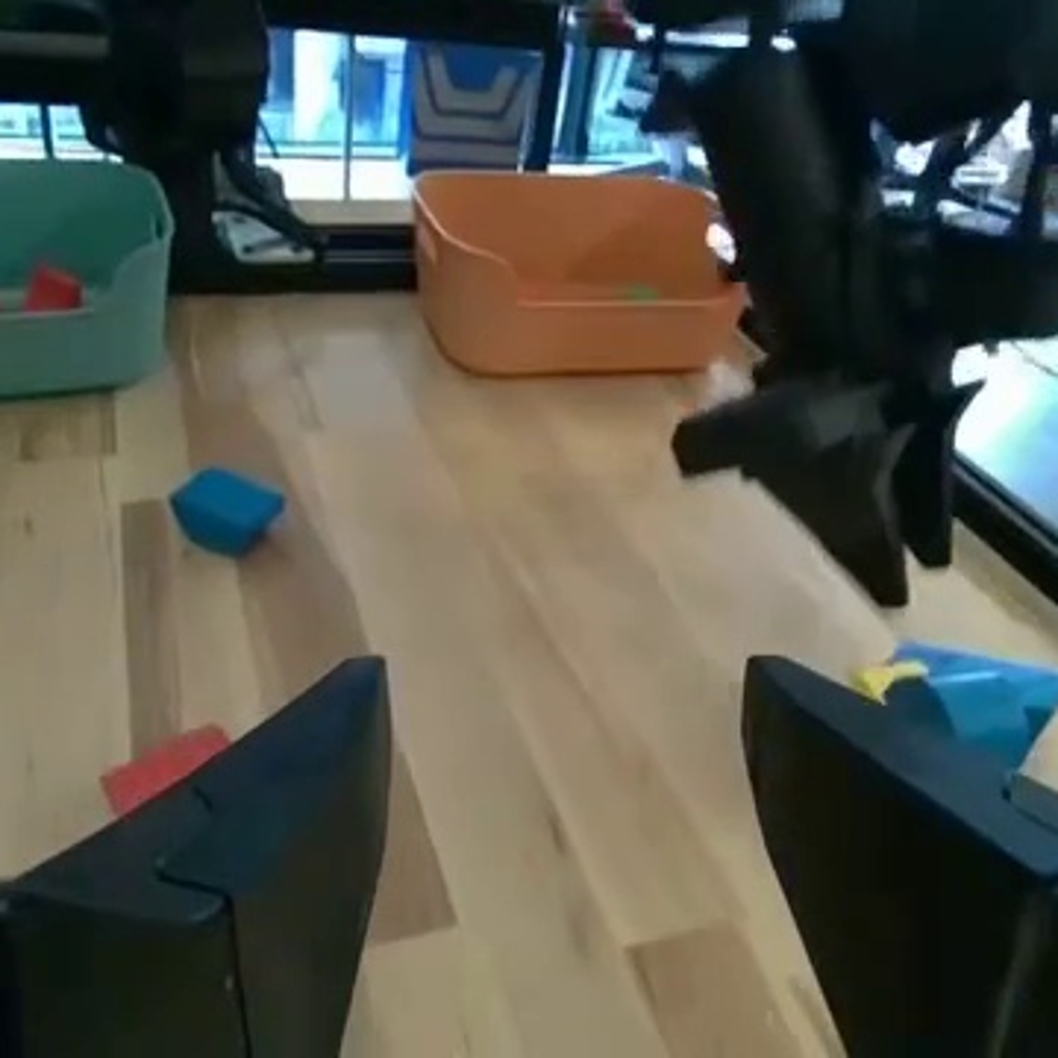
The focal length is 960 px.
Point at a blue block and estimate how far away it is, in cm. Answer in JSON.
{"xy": [224, 509], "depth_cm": 39.2}
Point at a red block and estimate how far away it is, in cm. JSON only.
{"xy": [54, 289], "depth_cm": 51.6}
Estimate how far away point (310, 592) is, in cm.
38.9
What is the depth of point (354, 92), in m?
3.309
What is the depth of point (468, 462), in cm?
48.0
